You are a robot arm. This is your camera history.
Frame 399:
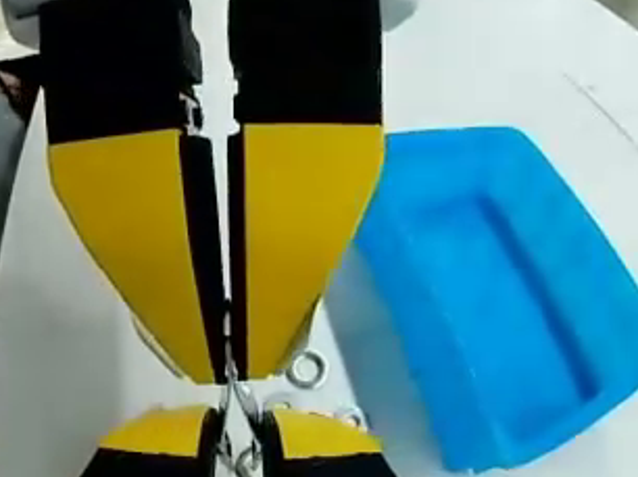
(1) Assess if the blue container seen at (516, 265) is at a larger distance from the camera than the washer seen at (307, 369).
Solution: yes
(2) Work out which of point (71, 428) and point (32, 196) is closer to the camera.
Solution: Of point (71, 428) and point (32, 196), the lower depth value goes to point (71, 428).
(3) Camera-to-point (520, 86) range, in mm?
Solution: The distance between the lens and point (520, 86) is 412 mm.
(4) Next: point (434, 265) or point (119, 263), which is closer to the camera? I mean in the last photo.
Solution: Comparing point (434, 265) with point (119, 263), the nearer to the camera is point (119, 263).
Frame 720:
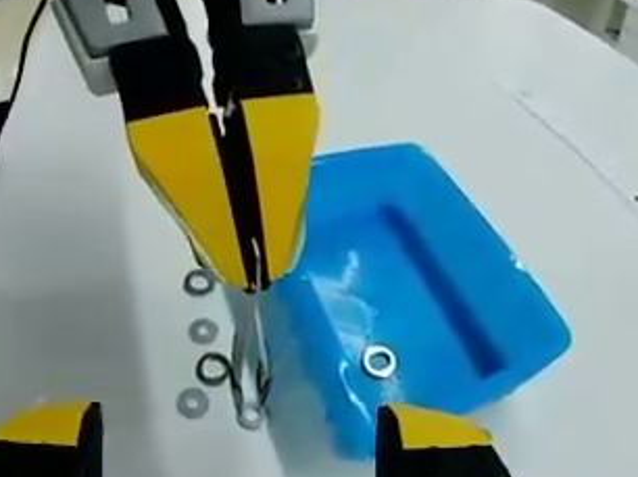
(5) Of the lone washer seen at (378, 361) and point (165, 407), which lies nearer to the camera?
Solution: Depth-wise, of the lone washer seen at (378, 361) and point (165, 407), the nearer is point (165, 407).
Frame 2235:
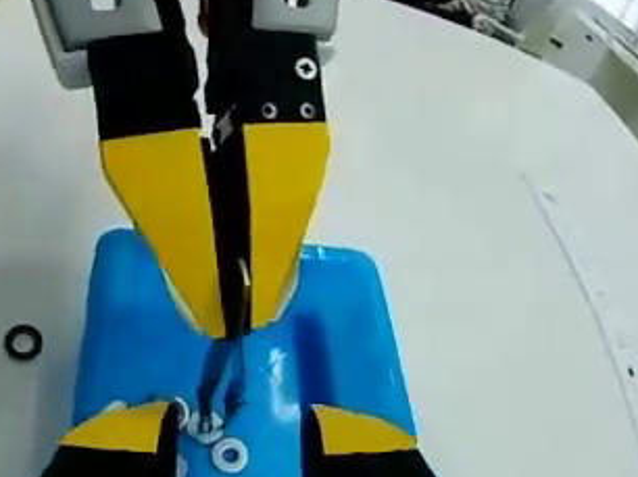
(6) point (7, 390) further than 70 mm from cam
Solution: yes
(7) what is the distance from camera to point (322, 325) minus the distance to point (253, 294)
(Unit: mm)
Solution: The distance from the camera to point (322, 325) exceeds that to point (253, 294) by 124 mm.
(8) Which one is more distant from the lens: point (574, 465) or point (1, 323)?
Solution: In this photo, of point (574, 465) and point (1, 323), the more distant one is point (574, 465).
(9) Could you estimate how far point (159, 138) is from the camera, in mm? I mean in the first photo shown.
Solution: Point (159, 138) has a depth from the camera of 57 mm.
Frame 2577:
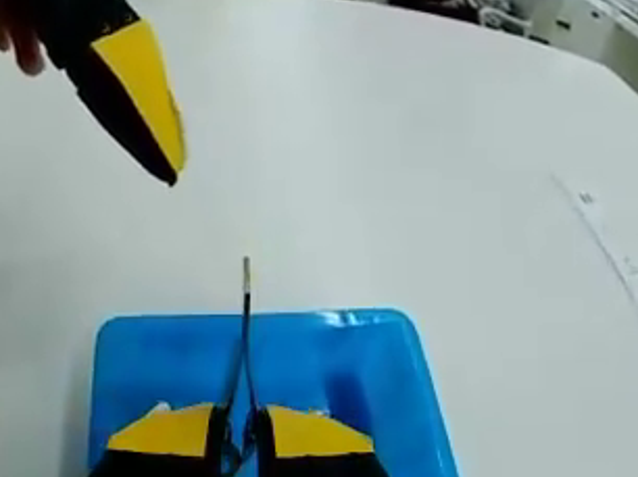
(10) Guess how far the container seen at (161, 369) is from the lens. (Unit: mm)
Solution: The container seen at (161, 369) sits 153 mm from the camera.
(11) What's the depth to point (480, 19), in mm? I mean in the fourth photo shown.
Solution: Looking through the camera, point (480, 19) is about 1757 mm away.
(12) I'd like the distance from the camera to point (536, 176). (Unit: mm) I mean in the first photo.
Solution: Looking through the camera, point (536, 176) is about 241 mm away.
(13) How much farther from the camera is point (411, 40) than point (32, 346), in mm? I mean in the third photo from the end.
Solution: Point (411, 40) is more remote from the camera than point (32, 346) by 375 mm.
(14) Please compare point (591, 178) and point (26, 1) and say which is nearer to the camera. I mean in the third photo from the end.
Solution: Of the two, point (591, 178) and point (26, 1), the one nearest the camera is point (591, 178).
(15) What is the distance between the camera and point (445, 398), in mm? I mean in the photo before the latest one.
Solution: Measured from the camera, point (445, 398) is 232 mm away.
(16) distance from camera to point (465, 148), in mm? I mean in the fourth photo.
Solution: The distance from the camera to point (465, 148) is 388 mm.
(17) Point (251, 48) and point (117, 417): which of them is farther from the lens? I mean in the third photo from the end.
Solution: Of point (251, 48) and point (117, 417), the camera is farther from point (117, 417).
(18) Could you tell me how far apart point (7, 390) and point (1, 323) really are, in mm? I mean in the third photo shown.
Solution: The distance from point (7, 390) to point (1, 323) is 35 mm.
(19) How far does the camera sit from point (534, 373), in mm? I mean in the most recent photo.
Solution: Seen from the camera, point (534, 373) lies at a depth of 234 mm.
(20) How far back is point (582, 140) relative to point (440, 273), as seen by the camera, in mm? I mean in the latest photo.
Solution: Behind point (440, 273), at a greater camera distance, sits point (582, 140), by 208 mm.
